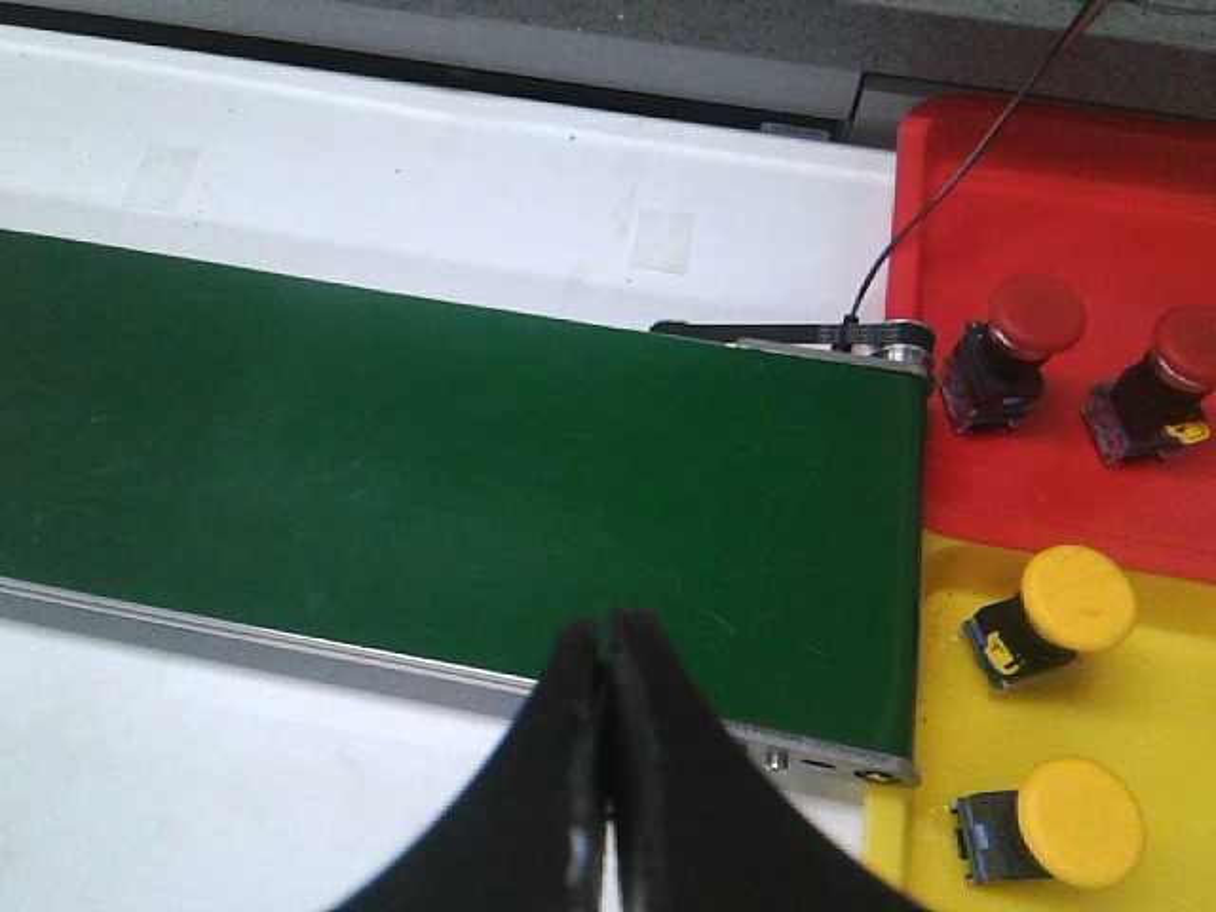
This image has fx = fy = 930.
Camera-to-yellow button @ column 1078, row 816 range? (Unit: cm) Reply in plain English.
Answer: Its depth is about 28.5 centimeters.
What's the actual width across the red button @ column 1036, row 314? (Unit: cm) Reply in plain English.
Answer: Roughly 3.5 centimeters.
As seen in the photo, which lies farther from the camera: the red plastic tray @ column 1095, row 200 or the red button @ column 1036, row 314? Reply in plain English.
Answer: I'd go with the red plastic tray.
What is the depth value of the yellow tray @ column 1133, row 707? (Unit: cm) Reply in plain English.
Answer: Approximately 37.4 centimeters.
